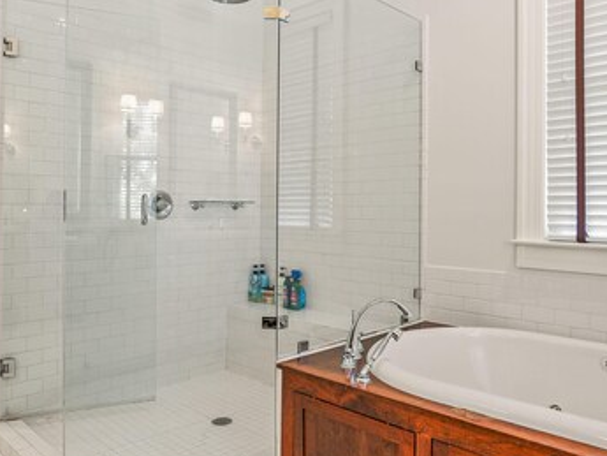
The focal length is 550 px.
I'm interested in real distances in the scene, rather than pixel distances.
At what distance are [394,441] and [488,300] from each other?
1.17 m

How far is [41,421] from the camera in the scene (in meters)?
2.86

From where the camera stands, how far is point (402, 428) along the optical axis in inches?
70.4

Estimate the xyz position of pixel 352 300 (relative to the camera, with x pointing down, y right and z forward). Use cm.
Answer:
(37, 26, 288)

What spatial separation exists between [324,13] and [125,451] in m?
2.26

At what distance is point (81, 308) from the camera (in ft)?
8.77

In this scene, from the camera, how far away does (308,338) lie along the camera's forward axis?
243 centimetres

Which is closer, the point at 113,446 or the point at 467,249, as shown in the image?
the point at 113,446

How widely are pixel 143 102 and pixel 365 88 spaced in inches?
46.0

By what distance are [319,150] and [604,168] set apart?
52.9 inches

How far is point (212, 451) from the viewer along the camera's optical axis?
92.6 inches

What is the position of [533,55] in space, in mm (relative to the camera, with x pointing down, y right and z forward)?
(-809, 1083, 2561)

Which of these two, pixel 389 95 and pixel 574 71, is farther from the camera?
pixel 389 95

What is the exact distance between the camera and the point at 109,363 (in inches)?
107

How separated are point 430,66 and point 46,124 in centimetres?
207

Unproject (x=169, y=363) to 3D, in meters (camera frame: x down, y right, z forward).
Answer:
(0.70, -0.69, 2.89)

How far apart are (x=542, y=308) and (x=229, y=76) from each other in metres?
1.91

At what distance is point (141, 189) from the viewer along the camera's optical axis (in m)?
2.70

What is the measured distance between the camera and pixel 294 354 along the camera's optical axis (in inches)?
92.2

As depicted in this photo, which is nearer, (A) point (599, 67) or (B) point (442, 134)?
(A) point (599, 67)

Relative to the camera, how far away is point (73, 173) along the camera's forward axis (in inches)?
106
